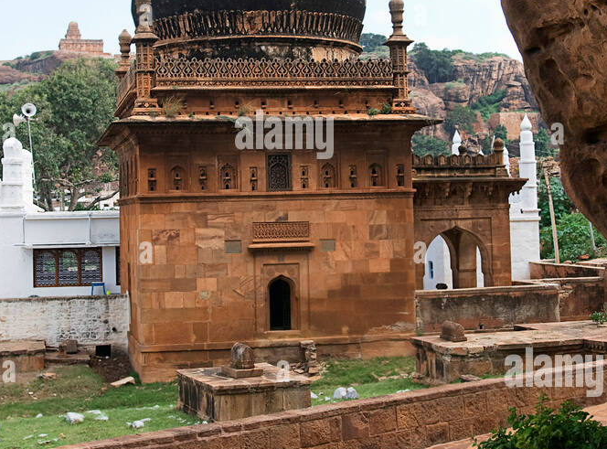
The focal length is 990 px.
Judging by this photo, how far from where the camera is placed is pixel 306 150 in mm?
20144

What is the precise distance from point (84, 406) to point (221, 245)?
13.2 feet

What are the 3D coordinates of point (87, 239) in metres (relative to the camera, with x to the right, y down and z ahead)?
(-5.86, 0.39, 26.85)

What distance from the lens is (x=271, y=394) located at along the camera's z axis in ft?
49.9

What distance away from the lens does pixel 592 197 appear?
766 centimetres

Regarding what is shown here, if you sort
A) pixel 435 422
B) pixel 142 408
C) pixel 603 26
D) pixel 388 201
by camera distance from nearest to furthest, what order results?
1. pixel 603 26
2. pixel 435 422
3. pixel 142 408
4. pixel 388 201

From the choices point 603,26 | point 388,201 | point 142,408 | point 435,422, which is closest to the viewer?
point 603,26

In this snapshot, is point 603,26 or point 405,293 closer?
point 603,26

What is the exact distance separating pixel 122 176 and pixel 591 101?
1695 cm

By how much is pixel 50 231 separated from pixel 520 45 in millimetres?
21191

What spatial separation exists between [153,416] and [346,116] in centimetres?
724

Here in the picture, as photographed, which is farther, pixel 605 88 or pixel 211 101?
pixel 211 101

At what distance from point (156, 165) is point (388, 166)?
4827mm

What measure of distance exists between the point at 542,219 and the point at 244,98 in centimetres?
2955

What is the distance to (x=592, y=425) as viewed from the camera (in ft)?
24.6

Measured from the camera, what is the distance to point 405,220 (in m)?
20.8

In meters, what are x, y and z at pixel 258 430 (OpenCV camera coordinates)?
(-0.45, 2.01, 9.82)

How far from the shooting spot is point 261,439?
982 cm

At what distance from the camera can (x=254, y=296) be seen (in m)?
20.0

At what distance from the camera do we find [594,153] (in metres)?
7.45

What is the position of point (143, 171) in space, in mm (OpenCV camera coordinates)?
(-3134, -1043, 19415)

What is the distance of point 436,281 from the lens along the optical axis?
34005mm

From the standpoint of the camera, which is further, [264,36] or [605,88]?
[264,36]
